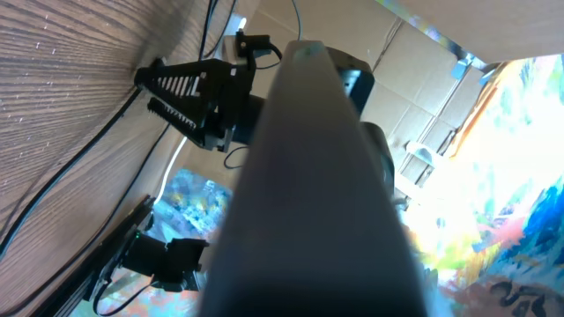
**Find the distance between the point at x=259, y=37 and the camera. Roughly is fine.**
0.32m.

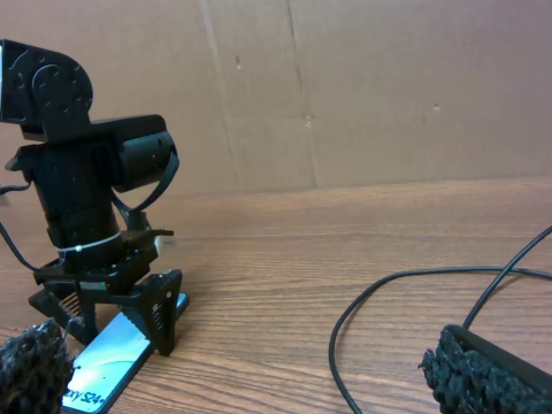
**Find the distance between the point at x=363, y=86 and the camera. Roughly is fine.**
0.56m.

